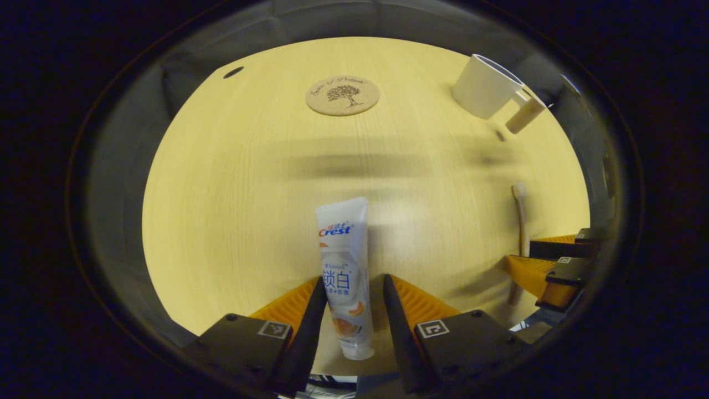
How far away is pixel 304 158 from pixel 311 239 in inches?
3.80

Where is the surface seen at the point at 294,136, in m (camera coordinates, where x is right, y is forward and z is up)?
(-0.073, 0.189, 0.093)

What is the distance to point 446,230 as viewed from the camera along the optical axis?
16.2cm

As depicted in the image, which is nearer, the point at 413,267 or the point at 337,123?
the point at 413,267

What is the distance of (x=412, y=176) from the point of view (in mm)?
174

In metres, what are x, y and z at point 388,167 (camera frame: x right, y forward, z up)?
(0.034, 0.177, 0.044)

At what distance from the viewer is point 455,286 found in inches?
5.84

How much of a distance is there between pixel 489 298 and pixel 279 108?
0.405 meters

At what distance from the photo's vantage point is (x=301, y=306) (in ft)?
0.313

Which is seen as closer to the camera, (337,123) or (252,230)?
(252,230)

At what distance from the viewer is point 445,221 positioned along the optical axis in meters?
0.163

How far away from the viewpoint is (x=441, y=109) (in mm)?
198

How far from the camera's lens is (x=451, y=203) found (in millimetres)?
167

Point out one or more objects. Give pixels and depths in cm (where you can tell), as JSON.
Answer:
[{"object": "toothpaste", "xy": [344, 271]}, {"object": "worktop", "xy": [232, 183], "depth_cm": 17.6}]

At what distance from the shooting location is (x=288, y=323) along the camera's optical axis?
0.074 m

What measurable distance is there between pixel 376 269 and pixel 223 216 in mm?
183

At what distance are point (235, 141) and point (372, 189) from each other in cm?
20.3
